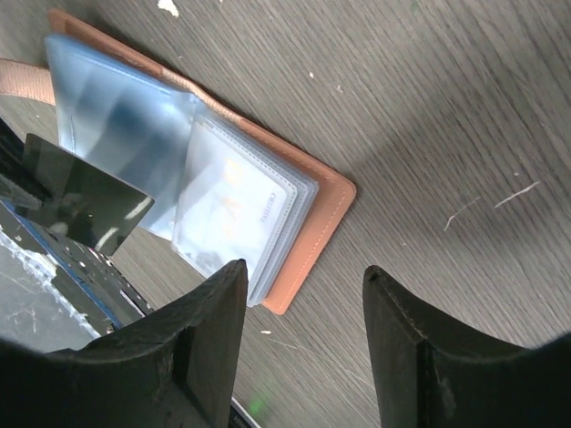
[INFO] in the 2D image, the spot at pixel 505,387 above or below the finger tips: below
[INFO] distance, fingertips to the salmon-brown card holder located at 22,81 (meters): 0.19
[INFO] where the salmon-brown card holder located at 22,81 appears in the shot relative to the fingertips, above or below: above
